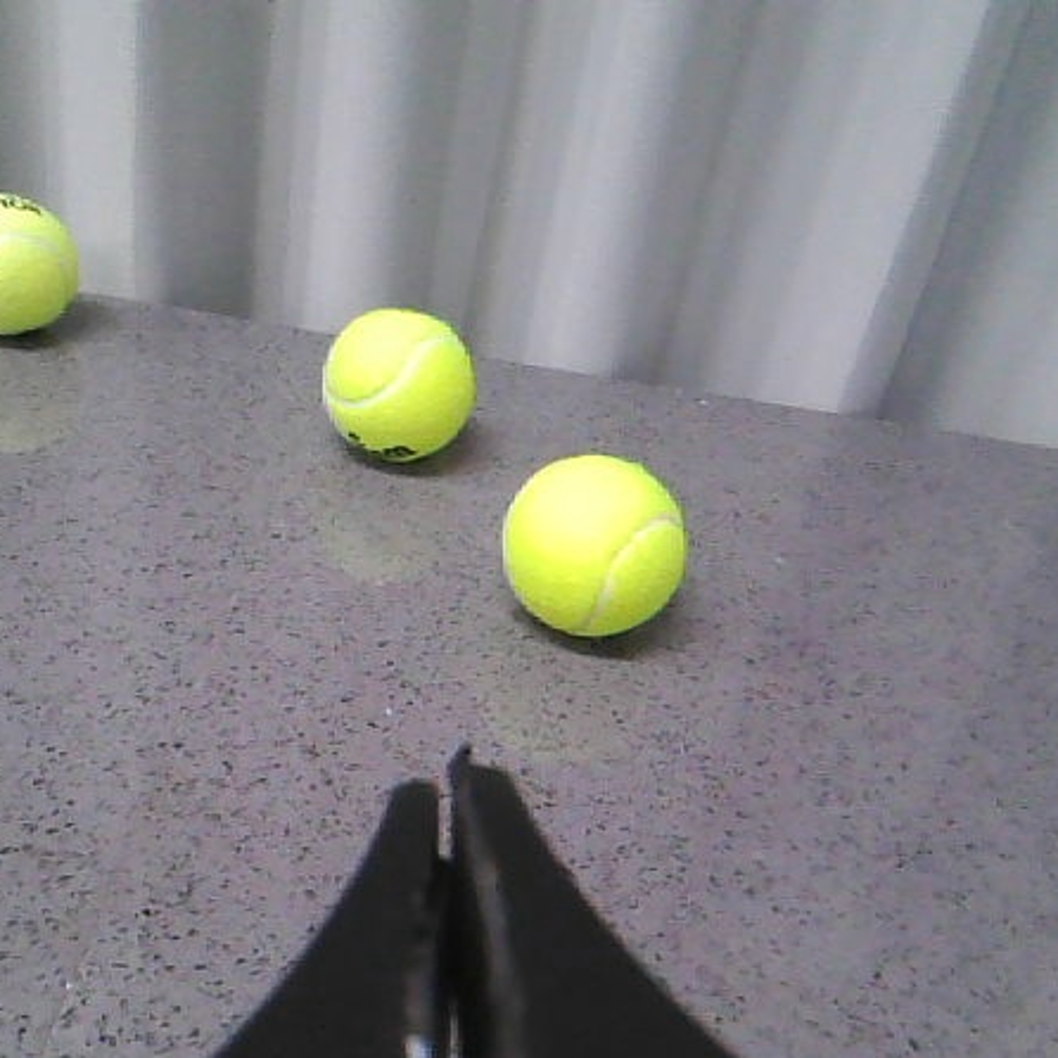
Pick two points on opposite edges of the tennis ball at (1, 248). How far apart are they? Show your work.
Physical size ≈ 6.5 cm
Edges: (1, 193), (1, 333)
Size in the image = 333 − 193 = 140 px
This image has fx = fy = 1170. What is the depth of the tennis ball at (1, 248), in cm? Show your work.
Depth = focal length × physical size / size in the image = 1170 × 6.5 / 140 = 54.3 cm
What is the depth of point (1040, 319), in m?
0.635
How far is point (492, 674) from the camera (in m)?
0.408
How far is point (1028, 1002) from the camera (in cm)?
32.2
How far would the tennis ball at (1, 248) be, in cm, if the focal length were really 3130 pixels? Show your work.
Depth = focal length × physical size / size in the image = 3130 × 6.5 / 140 = 145.3 cm
